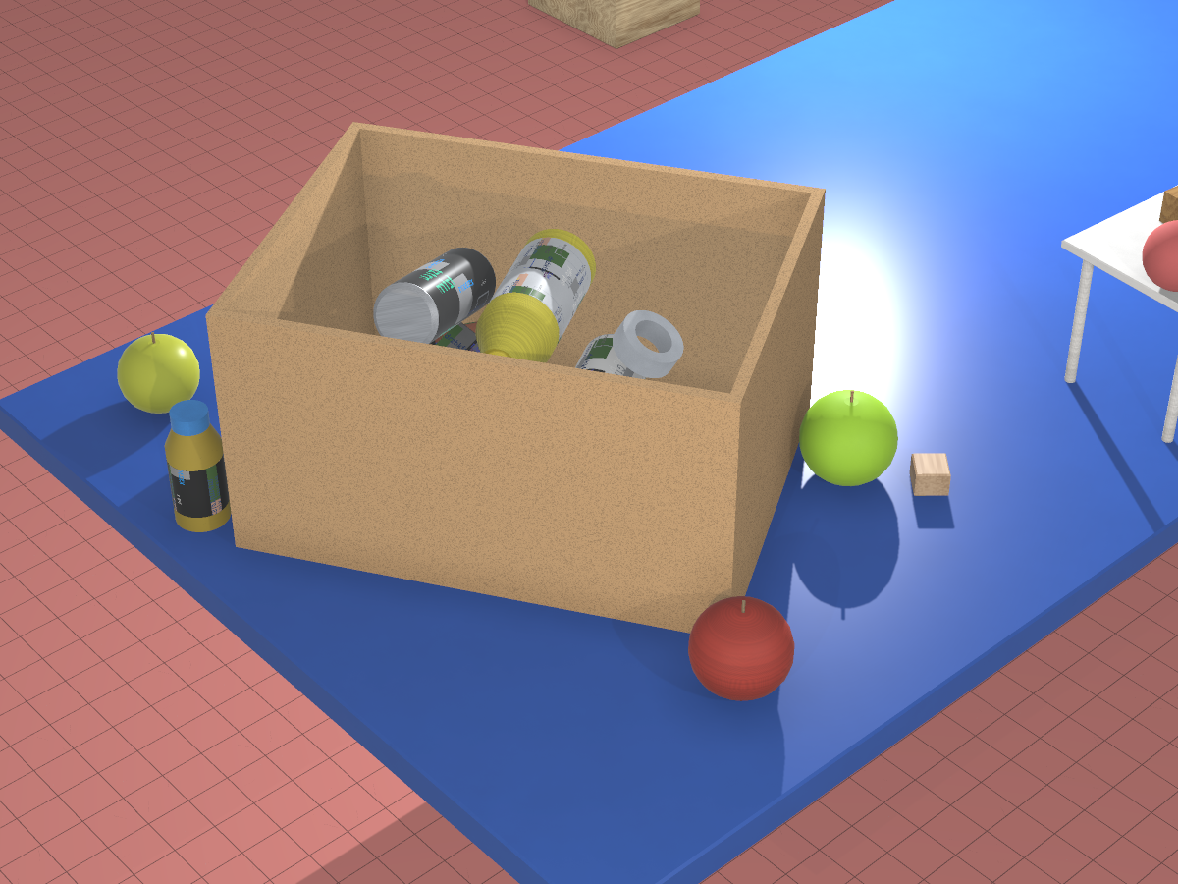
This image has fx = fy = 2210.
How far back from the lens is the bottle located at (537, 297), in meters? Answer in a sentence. Judging by eye, the bottle located at (537, 297) is 1.70 m from the camera.
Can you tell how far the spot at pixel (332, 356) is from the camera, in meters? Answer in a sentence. Seen from the camera, the spot at pixel (332, 356) lies at a depth of 1.60 m.
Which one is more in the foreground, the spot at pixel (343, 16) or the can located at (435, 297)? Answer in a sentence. Measured from the camera, the closer of the spot at pixel (343, 16) and the can located at (435, 297) is the can located at (435, 297).
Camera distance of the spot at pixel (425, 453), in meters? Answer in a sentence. The range from the camera to the spot at pixel (425, 453) is 1.63 m.
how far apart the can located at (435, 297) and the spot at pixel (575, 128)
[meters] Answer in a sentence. The can located at (435, 297) and the spot at pixel (575, 128) are 2.29 m apart.
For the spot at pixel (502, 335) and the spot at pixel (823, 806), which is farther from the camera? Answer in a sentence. Between the spot at pixel (823, 806) and the spot at pixel (502, 335), the one that lies farther from the camera is the spot at pixel (823, 806).
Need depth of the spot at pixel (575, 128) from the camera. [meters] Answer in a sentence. The range from the camera to the spot at pixel (575, 128) is 3.90 m.
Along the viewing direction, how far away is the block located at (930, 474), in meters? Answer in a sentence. The depth at the block located at (930, 474) is 1.78 m.
